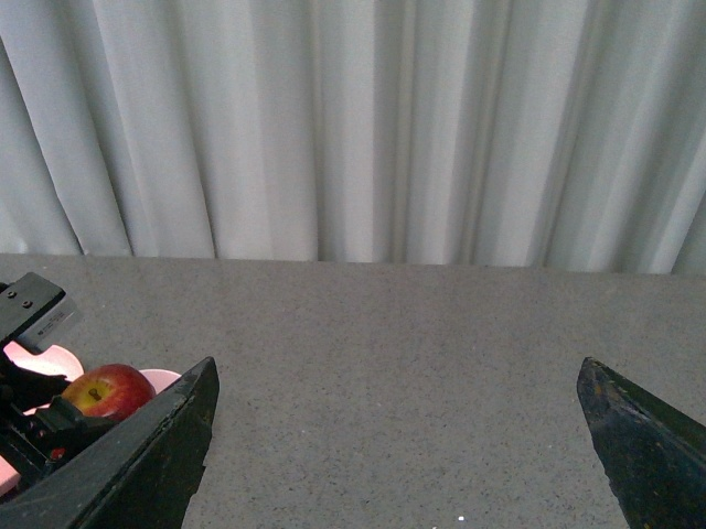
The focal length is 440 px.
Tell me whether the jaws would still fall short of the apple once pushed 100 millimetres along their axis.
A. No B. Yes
B.

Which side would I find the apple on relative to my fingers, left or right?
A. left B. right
A.

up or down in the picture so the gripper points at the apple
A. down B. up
A.

